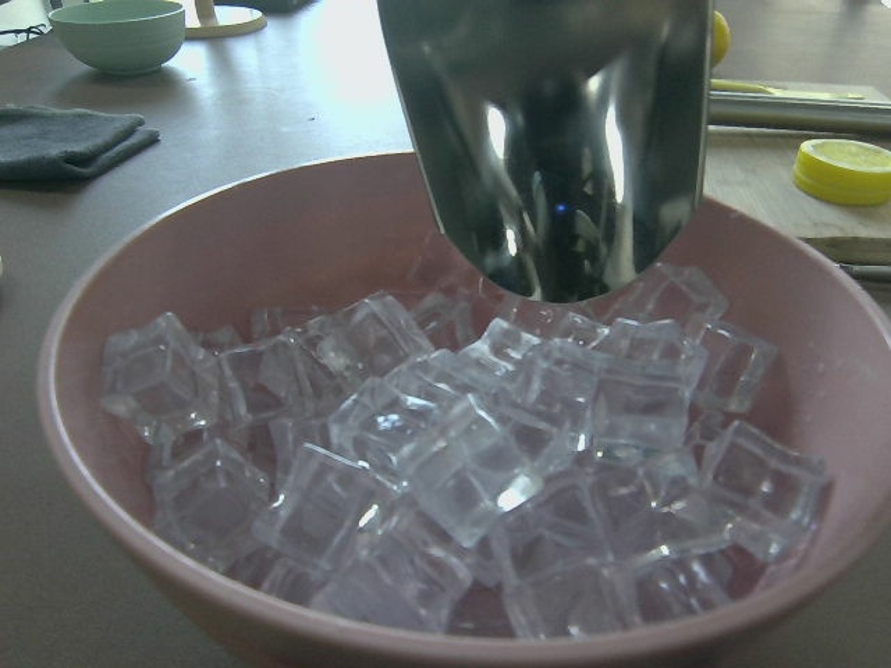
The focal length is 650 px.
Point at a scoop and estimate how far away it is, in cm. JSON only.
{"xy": [554, 112], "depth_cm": 17.4}
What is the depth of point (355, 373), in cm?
20.6
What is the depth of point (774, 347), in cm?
19.6
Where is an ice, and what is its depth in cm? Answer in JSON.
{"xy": [159, 376], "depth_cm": 17.5}
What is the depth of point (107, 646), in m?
0.19
